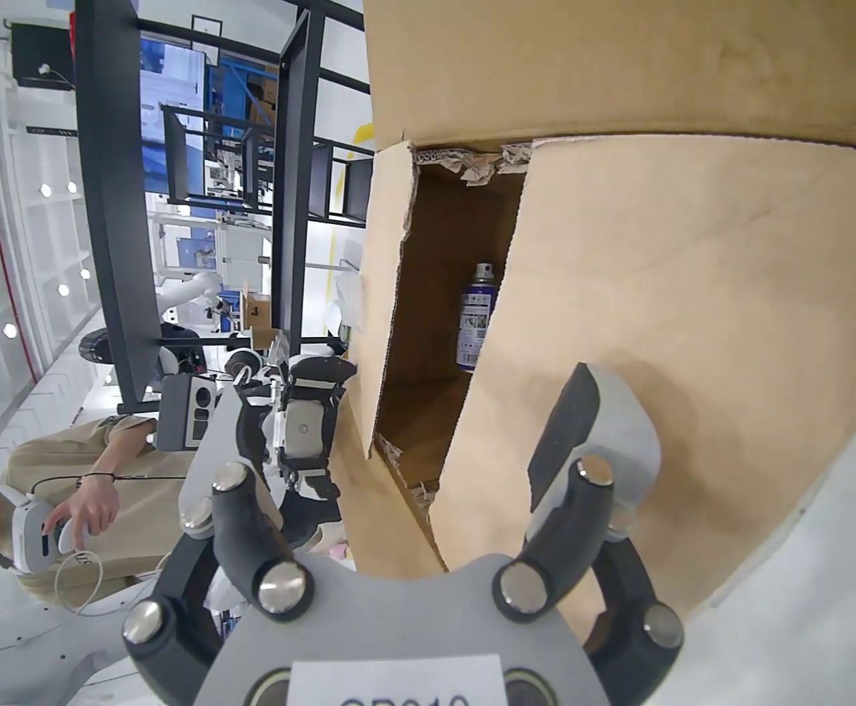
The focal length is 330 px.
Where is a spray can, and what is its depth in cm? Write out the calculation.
Pixel: (477, 322)
Edges: (465, 370), (484, 263)
Apparent size = sqrt((484 - 465)^2 + (370 - 263)^2) = 109 px
Physical size ≈ 11.7 cm
Distance from the camera = focal length * physical size / apparent size = 330 * 11.7 / 109 = 35.4 cm
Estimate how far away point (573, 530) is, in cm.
6.6
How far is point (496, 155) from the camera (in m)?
0.165
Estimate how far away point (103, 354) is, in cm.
128.5
